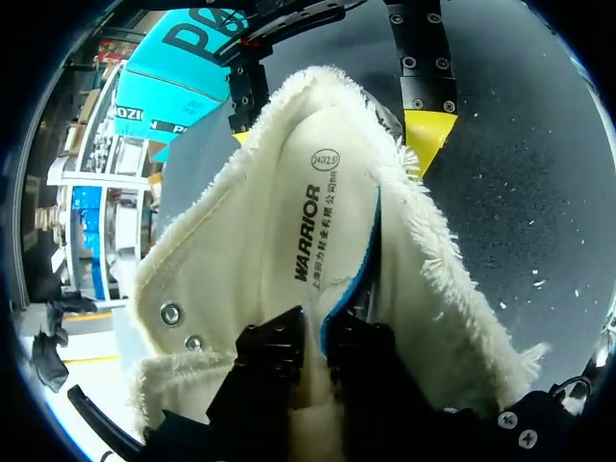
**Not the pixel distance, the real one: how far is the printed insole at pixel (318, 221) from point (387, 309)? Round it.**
5 centimeters

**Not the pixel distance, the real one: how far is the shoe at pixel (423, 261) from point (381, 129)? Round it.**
6 centimeters

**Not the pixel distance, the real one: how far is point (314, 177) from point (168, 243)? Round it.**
7 centimeters

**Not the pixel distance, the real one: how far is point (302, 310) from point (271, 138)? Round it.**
9 centimeters

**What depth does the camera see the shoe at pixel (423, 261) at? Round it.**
6 centimeters

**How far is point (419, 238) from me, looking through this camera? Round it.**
6 centimeters

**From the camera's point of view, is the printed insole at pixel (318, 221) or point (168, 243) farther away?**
the printed insole at pixel (318, 221)

